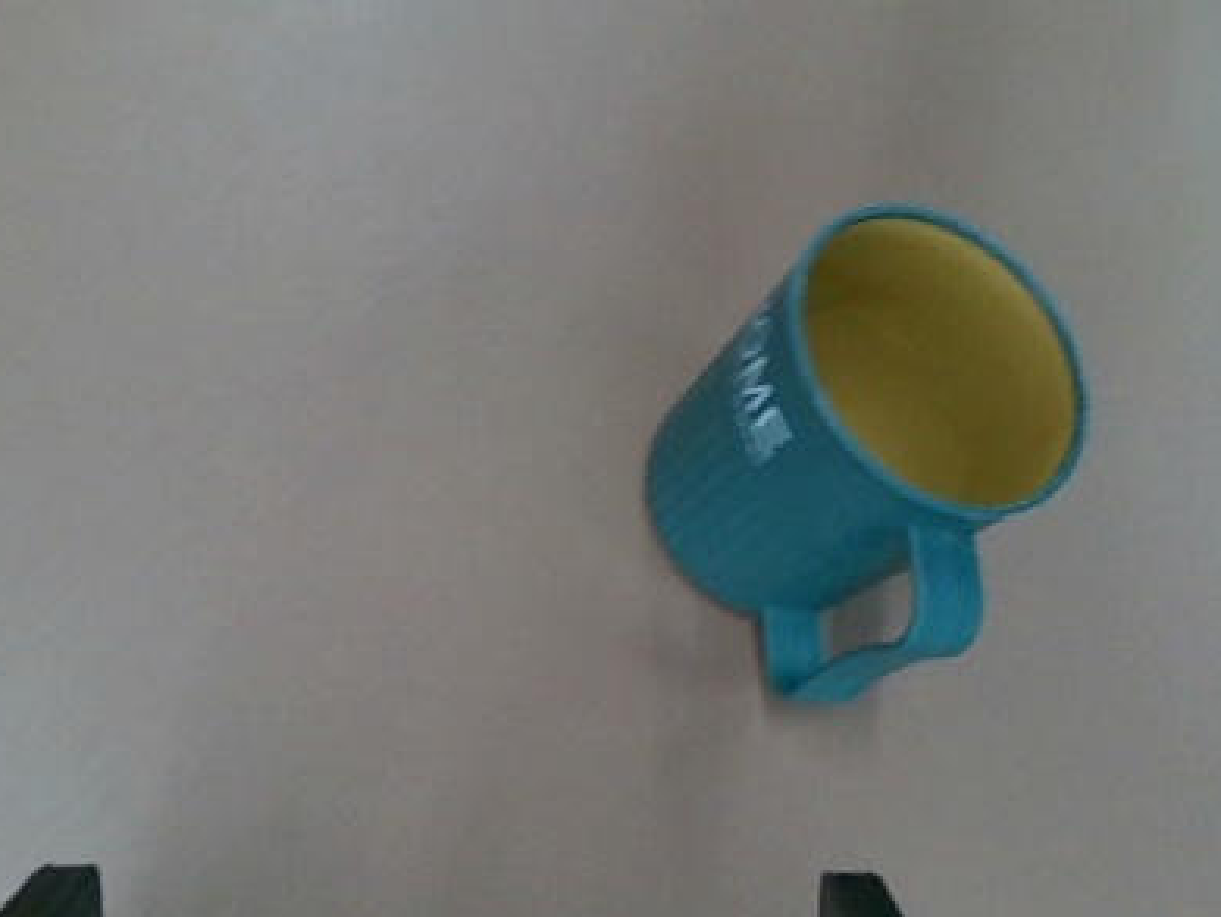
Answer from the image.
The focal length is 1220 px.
Q: What size is the cup along its longest edge? Answer in centimetres. Roughly is fine. Reply in plain English.
A: My estimate is 11 centimeters.
Q: is the cup over 4 centimeters wide
A: yes
Q: In the actual world, the teal handle at (x=806, y=674) is how far from the cup at (x=896, y=408)? Answer in centimetres. Roughly is fine. Reply in plain English.
A: Around 8 centimeters.
Q: Distance of the cup from the lens? Answer in centimetres. Roughly is fine. Reply in plain English.
A: 33 centimeters, roughly.
Q: Quick one: depth of the teal handle? Answer in centimetres. Roughly is fine. Reply in plain English.
A: Somewhere near 33 centimeters.
